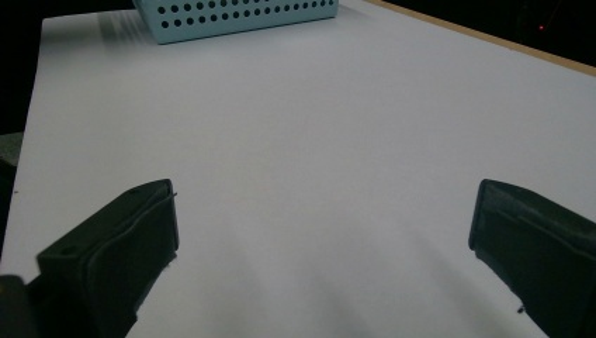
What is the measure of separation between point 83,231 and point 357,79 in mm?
285

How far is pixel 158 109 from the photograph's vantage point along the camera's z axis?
0.850ft

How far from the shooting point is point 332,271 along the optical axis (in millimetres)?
150

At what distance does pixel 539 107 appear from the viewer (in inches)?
10.71

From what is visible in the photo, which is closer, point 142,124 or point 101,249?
point 101,249

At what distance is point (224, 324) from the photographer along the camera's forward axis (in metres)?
0.130

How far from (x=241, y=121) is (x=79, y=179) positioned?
117mm

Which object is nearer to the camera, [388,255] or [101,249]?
[101,249]

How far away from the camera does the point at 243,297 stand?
0.457ft

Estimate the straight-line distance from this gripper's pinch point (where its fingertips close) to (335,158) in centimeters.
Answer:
10.5

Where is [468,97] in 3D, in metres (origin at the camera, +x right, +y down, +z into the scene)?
(0.160, -0.066, 0.284)

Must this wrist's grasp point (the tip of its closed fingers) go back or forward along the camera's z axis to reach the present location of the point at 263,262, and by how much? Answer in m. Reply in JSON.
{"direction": "forward", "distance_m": 0.041}

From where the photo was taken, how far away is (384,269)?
0.151m

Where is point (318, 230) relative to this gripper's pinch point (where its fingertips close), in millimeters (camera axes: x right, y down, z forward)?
(3, 27, 56)

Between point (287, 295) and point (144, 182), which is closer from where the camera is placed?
point (287, 295)

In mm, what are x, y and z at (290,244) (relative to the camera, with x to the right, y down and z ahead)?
(-4, 40, 161)

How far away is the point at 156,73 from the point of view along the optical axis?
0.309m

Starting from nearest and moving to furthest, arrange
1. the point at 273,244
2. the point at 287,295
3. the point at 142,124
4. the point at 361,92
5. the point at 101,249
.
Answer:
the point at 101,249 → the point at 287,295 → the point at 273,244 → the point at 142,124 → the point at 361,92

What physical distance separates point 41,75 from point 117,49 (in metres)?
0.083

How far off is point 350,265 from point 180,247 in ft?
0.288

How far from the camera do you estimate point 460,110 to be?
26.6cm

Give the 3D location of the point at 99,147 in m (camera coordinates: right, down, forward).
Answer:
(-0.144, -0.016, 0.220)

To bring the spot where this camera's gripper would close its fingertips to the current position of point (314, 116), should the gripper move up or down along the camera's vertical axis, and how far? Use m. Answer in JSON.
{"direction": "up", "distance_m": 0.050}

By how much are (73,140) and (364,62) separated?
0.284 meters

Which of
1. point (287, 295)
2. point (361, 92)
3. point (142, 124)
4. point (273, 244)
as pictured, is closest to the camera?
point (287, 295)

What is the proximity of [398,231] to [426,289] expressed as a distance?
1.33 inches

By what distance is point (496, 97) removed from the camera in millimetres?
284
